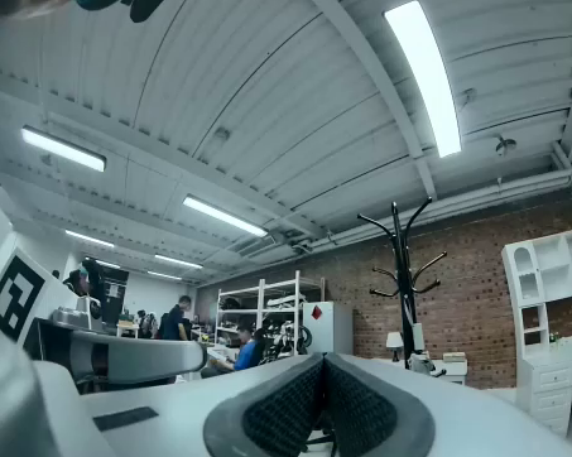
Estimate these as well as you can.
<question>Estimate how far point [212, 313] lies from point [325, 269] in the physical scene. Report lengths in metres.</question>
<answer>4.17</answer>
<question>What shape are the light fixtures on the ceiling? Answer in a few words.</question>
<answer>Long, narrow rectangles</answer>
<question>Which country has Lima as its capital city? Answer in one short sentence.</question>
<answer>Lima is the capital of Peru.</answer>
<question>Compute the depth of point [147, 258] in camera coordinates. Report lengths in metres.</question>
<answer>4.87</answer>
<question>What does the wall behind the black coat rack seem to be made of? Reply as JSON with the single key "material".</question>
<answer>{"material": "brick"}</answer>
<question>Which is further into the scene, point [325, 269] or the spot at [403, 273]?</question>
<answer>point [325, 269]</answer>
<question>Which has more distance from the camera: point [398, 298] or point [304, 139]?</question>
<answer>point [398, 298]</answer>
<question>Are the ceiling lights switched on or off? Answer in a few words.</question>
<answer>Switched on</answer>
